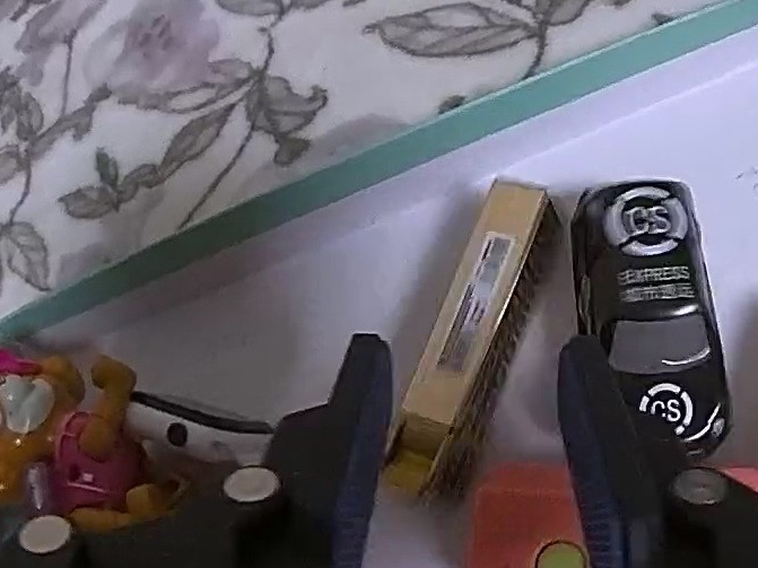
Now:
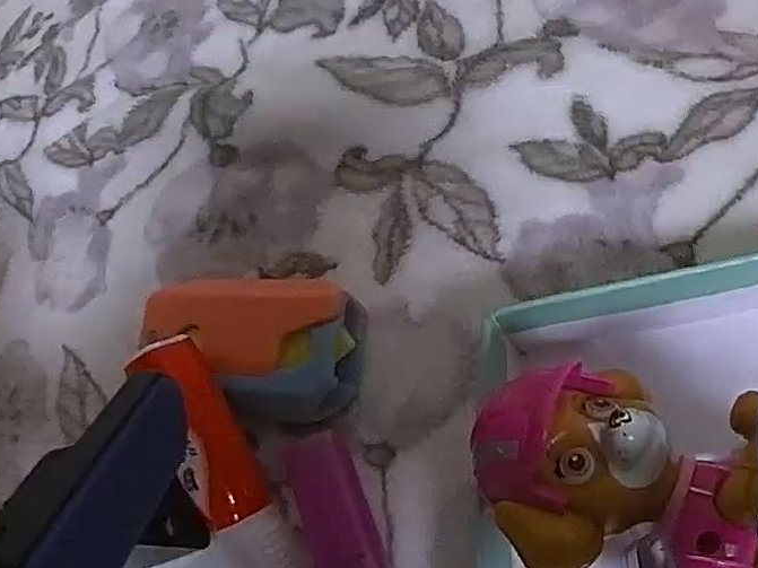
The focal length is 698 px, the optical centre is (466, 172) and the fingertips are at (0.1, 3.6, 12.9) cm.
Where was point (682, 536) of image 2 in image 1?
[61, 469]
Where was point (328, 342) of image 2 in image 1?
out of view
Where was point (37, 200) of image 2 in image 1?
out of view
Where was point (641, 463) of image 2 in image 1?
[19, 414]
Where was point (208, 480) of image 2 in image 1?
out of view
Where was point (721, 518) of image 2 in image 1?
[82, 454]
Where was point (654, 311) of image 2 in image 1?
[100, 311]
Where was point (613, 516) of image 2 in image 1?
[20, 455]
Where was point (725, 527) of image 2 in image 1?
[85, 461]
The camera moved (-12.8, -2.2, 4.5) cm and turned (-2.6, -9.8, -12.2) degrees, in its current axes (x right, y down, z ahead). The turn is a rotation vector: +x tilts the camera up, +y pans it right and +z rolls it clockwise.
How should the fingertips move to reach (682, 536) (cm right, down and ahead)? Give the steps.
In image 1: (61, 469)
Lens distortion: too large to triangulate
Depth by eye: about 11.3 cm
Right of the camera: about 4.0 cm
Down from the camera: about 6.8 cm
Offset = (right, down, depth) - fingertips = (4.0, 6.8, 11.3) - (0.1, 3.6, 12.9) = (3.9, 3.2, -1.6) cm
Would closing now pinch that exact spot? no
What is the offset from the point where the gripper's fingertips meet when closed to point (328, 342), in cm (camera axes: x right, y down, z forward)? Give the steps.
In image 1: out of view, so can't triangulate
Depth by eye: about 18.0 cm
Right of the camera: about -3.7 cm
Down from the camera: about 4.5 cm
Offset = (right, down, depth) - fingertips = (-3.7, 4.5, 18.0) - (0.1, 3.6, 12.9) = (-3.8, 0.9, 5.1) cm
Would closing now pinch that exact spot? no
